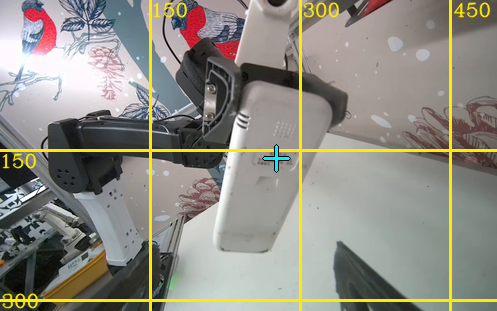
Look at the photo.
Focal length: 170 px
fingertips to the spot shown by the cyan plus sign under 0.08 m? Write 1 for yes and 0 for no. 1
